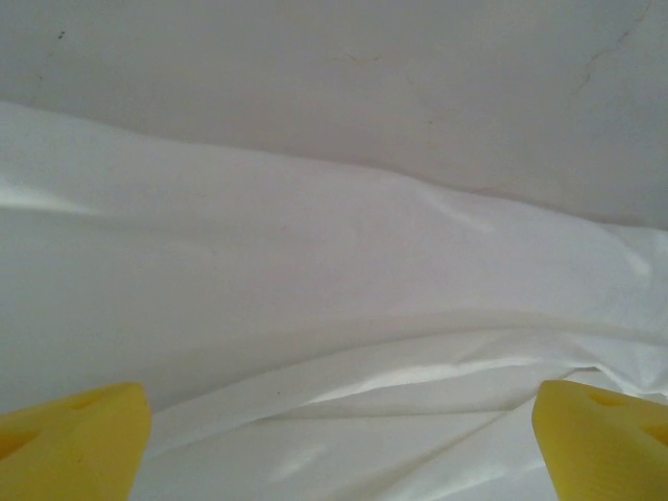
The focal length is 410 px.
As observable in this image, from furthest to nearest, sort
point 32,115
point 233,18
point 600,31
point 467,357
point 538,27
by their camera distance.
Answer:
1. point 600,31
2. point 538,27
3. point 467,357
4. point 233,18
5. point 32,115

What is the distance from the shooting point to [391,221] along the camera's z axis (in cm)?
19.8

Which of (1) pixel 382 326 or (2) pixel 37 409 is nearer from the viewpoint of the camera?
(2) pixel 37 409

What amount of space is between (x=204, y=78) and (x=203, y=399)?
127mm

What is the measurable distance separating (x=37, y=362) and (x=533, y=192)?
9.99 inches

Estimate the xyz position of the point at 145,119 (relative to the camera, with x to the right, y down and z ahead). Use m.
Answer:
(-0.072, -0.050, 0.155)

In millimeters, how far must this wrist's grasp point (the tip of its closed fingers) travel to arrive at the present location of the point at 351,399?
96

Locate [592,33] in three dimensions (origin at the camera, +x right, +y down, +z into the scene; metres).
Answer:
(0.177, -0.149, 0.279)

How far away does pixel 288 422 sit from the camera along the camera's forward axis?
17.1cm

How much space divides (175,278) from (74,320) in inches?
1.42

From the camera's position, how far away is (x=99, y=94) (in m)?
0.149

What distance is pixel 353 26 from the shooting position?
0.196m

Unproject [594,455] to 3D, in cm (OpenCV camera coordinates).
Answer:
(4.7, 3.7, 7.4)

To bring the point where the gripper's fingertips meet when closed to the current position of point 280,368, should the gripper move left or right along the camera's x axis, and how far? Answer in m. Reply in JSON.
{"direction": "left", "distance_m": 0.024}

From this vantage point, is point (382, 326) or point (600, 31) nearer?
point (382, 326)

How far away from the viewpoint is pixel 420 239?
205mm

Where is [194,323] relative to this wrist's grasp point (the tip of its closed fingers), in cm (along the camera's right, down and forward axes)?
(-5.6, -0.7, 6.4)

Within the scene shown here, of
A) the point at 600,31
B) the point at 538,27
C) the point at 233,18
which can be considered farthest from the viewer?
the point at 600,31

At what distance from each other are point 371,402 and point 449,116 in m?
0.151

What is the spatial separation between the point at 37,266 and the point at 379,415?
0.494ft

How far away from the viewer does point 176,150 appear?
15.9 cm

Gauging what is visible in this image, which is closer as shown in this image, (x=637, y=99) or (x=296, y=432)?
(x=296, y=432)

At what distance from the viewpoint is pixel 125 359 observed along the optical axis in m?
0.147

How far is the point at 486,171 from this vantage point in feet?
0.746

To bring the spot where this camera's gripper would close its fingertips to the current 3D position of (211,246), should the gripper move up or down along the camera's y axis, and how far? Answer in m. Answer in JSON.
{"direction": "up", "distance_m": 0.036}

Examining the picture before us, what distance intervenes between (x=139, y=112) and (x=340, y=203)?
0.089 m

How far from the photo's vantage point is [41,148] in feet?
0.460
